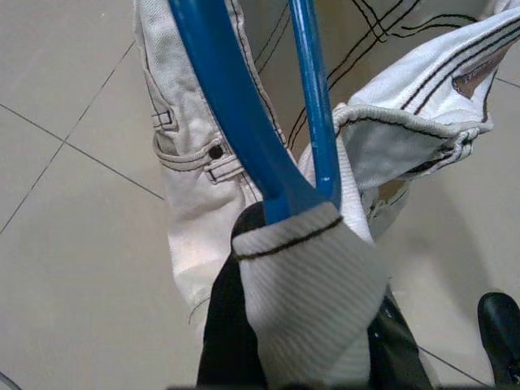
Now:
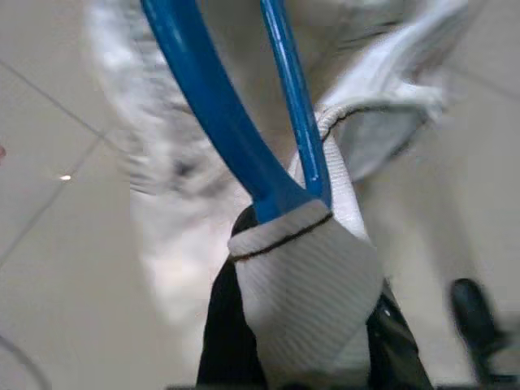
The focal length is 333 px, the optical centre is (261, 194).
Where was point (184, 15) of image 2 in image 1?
on the gripper
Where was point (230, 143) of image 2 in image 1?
on the gripper
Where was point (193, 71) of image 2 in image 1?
on the gripper
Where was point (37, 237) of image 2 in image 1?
[26, 241]
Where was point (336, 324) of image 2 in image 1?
on the gripper
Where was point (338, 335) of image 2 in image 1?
on the gripper
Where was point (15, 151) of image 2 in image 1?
out of view
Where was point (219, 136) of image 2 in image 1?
on the gripper
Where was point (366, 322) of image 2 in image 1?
on the gripper
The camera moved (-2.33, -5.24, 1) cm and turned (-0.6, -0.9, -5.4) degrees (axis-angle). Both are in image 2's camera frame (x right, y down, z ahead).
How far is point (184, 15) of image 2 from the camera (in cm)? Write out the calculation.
Same point in image 1: it moves with the camera, so can't triangulate
Depth by eye ≈ 5.5 cm
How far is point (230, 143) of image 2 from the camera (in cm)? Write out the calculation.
Same point in image 1: it moves with the camera, so can't triangulate
Depth by eye ≈ 6.3 cm
